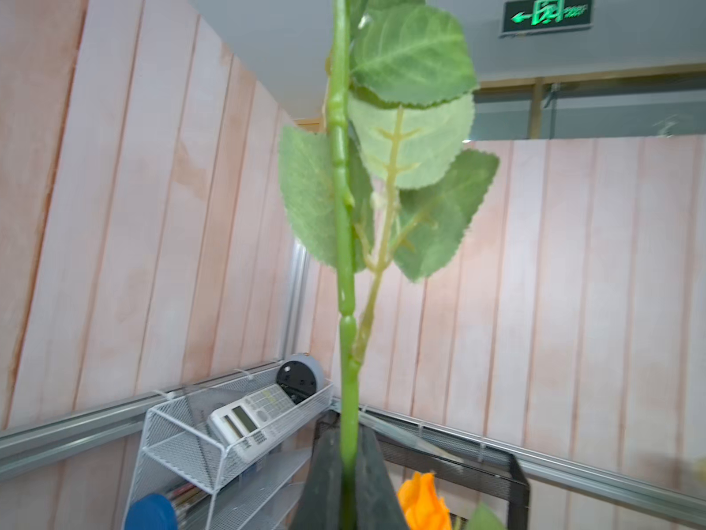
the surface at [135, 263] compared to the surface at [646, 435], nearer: The surface at [135, 263]
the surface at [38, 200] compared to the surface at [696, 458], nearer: The surface at [38, 200]
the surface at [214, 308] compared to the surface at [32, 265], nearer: The surface at [32, 265]
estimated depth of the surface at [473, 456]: 51.9 centimetres
